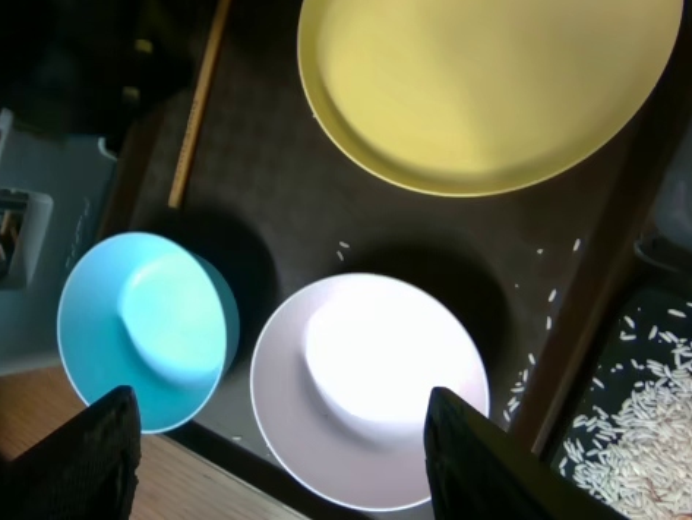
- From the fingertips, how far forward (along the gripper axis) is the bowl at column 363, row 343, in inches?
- Estimated 6.1 in.
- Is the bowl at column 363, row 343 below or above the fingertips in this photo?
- In the photo, the bowl at column 363, row 343 is above the fingertips.
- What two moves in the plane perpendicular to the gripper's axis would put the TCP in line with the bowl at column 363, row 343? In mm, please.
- Shift 49 mm right and 89 mm down.
